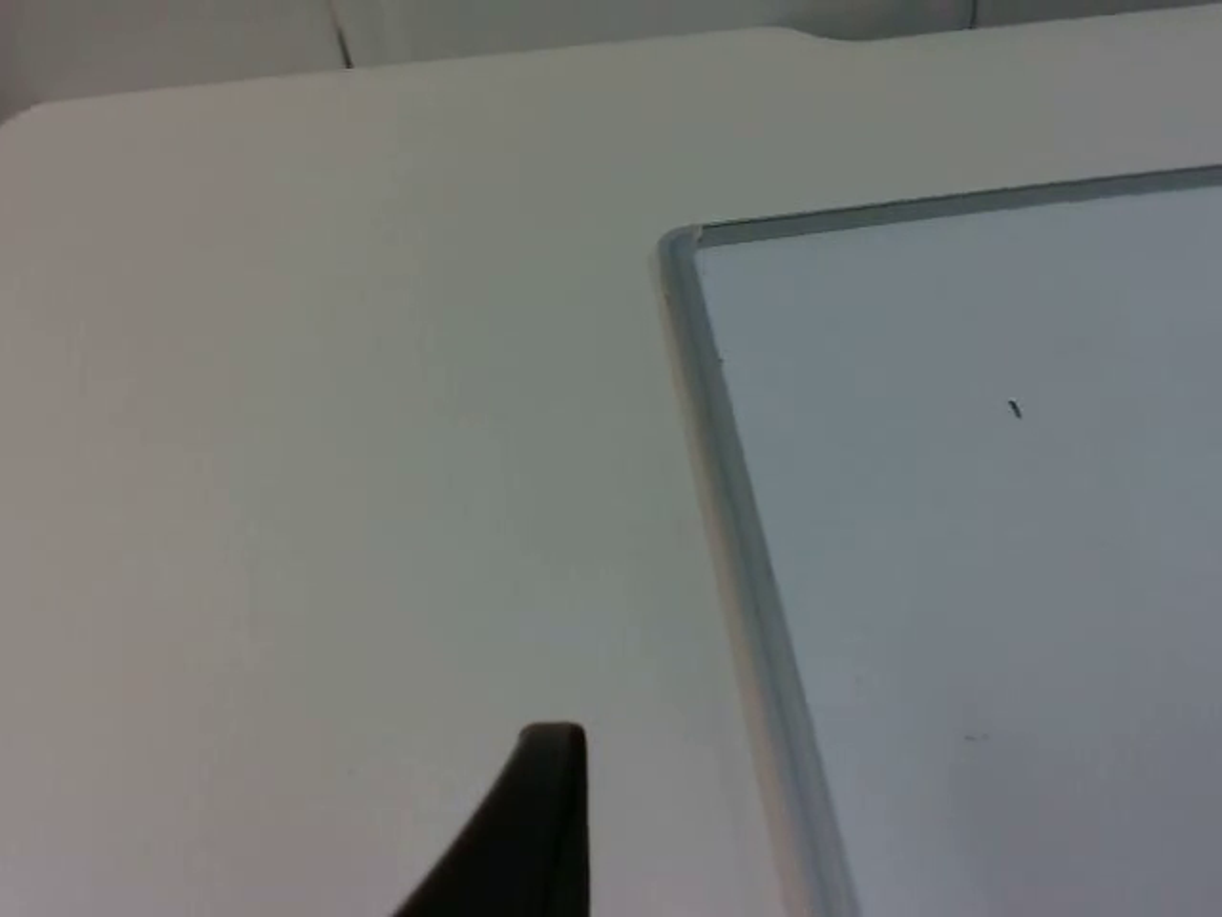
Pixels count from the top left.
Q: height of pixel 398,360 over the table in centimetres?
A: 0.0 centimetres
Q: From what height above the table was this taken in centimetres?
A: 37.8 centimetres
